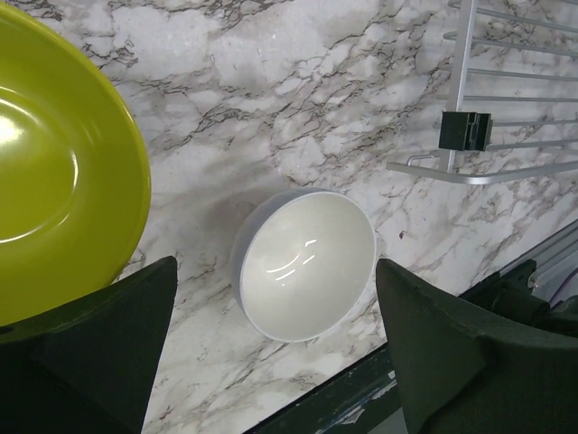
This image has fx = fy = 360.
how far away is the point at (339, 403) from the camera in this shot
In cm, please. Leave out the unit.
42.7

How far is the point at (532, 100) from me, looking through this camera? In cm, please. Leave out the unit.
44.1

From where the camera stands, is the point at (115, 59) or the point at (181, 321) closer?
point at (115, 59)

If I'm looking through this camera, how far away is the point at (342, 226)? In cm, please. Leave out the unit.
29.4

